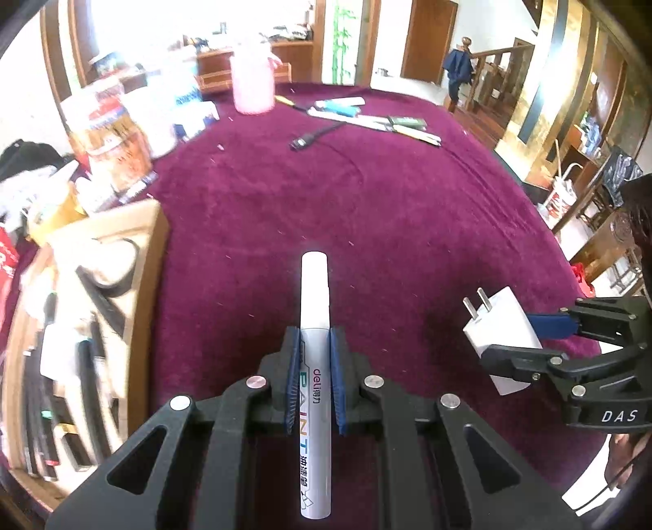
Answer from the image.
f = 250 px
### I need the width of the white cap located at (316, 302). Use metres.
About 0.013m across.

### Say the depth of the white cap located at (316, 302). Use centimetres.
I'd say 12.1cm.

